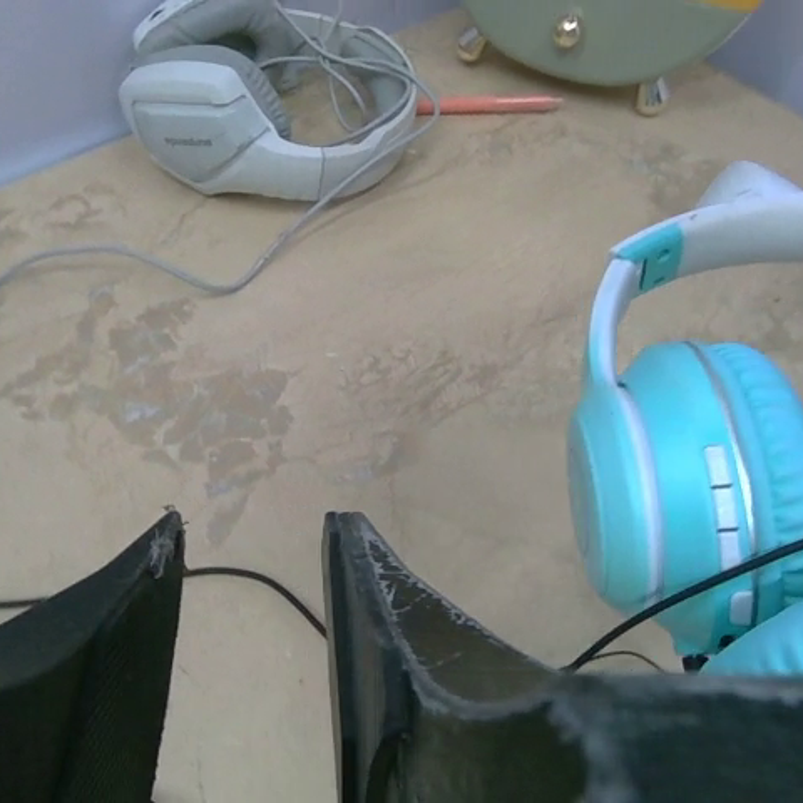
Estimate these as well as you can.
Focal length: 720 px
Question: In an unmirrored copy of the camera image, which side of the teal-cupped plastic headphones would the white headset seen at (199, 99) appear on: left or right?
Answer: left

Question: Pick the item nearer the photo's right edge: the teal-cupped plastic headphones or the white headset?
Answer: the teal-cupped plastic headphones

